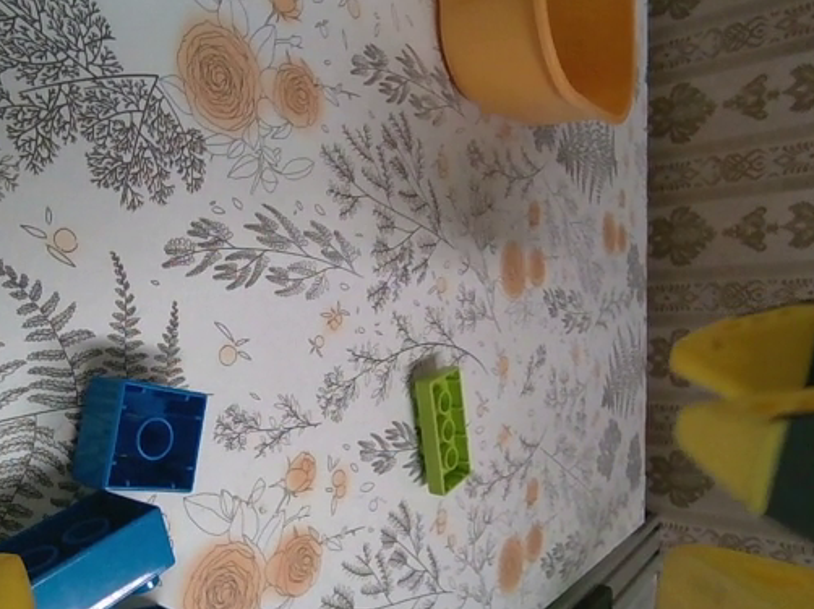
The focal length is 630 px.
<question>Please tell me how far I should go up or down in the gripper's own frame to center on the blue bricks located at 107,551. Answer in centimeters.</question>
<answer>5.1 cm down.</answer>
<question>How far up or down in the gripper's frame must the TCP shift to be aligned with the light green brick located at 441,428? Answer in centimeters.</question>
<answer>11.4 cm down.</answer>
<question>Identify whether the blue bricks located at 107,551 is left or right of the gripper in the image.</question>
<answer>Left.</answer>
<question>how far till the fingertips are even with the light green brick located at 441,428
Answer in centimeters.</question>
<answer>Roughly 21.5 cm.</answer>
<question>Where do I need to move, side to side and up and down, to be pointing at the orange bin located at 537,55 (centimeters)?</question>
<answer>10.0 cm right and 6.6 cm up.</answer>
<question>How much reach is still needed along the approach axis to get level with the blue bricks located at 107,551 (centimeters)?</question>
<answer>Roughly 5.8 cm.</answer>
